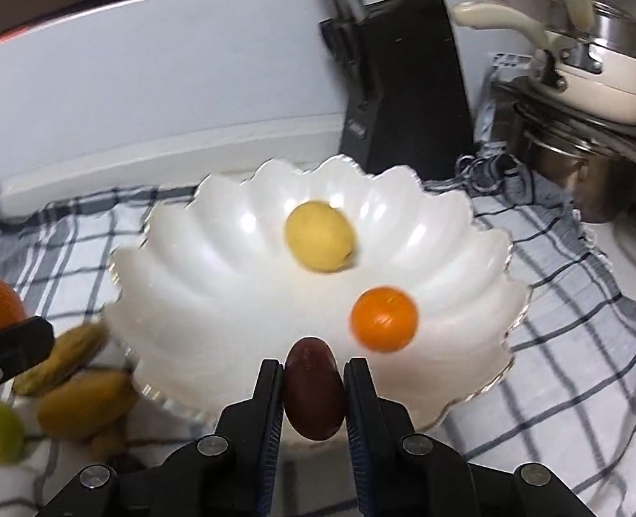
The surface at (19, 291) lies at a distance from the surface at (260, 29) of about 40.8 cm.
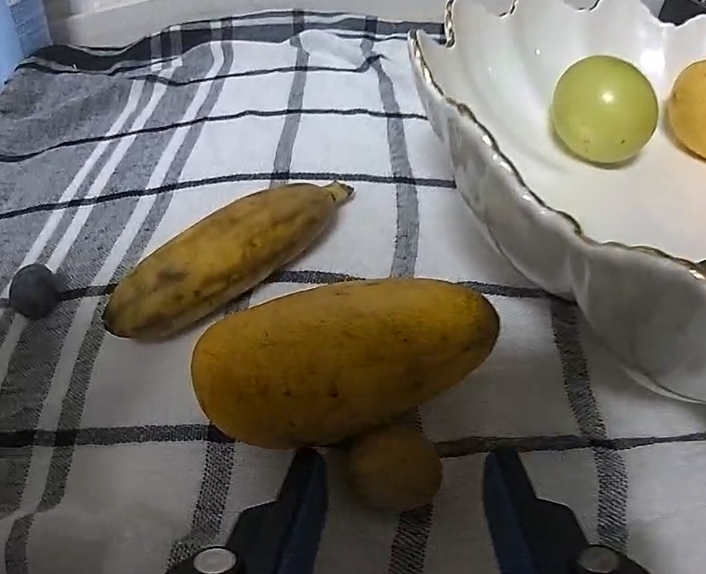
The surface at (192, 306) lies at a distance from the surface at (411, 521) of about 9.2 cm.
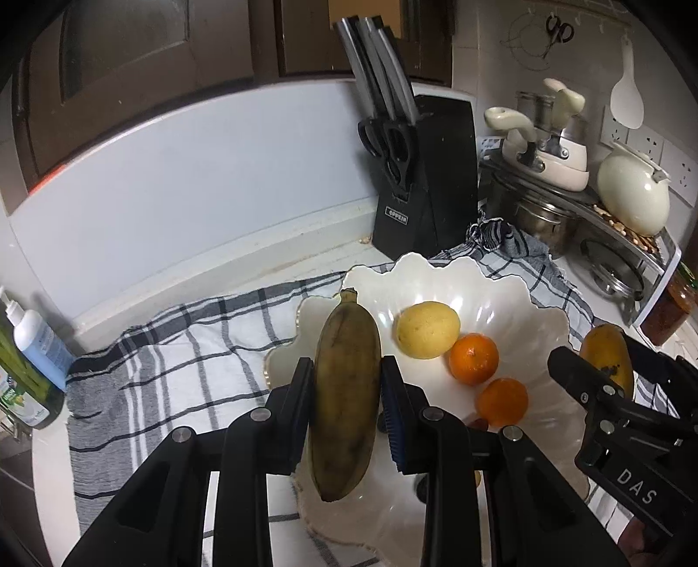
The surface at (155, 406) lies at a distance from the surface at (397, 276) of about 30.4 cm.
